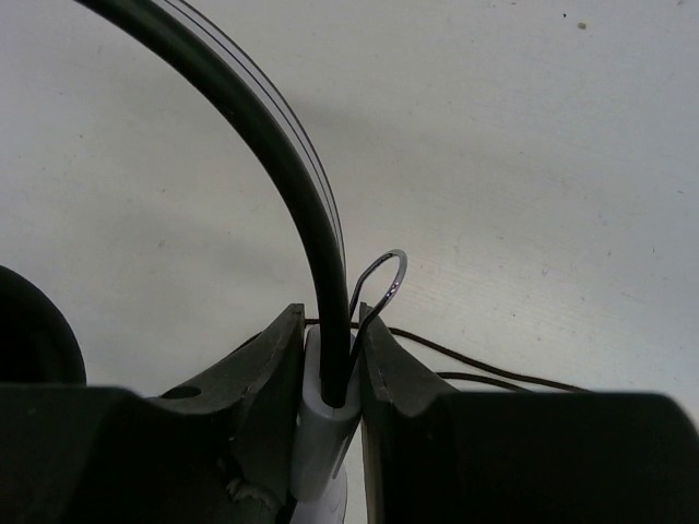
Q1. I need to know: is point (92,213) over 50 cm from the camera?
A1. No.

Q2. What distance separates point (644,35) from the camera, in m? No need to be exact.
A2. Around 0.32 m.

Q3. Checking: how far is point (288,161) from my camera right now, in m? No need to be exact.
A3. Around 0.09 m.

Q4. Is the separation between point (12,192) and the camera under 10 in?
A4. No.

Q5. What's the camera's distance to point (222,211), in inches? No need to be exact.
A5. Around 14 in.

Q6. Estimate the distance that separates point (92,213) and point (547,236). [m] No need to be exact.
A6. Around 0.37 m.

